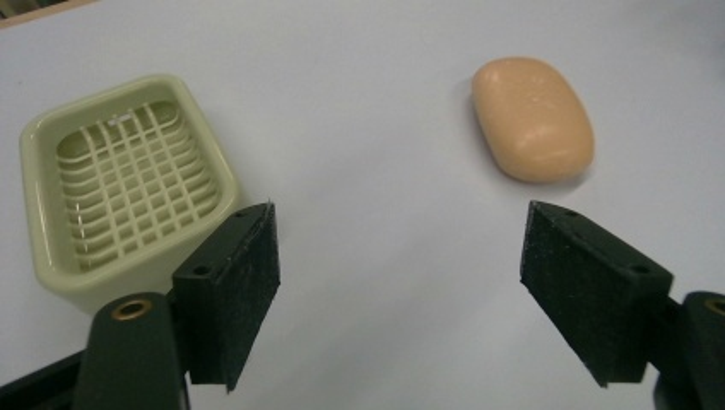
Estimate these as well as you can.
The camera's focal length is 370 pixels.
Input: distance from the soap near [534, 120] to the dish near [123, 183]? (Unit: millimetres) Digits only.
Output: 213
Input: In the real world, how wide is the soap? (Unit: millimetres) Digits only.
Output: 56
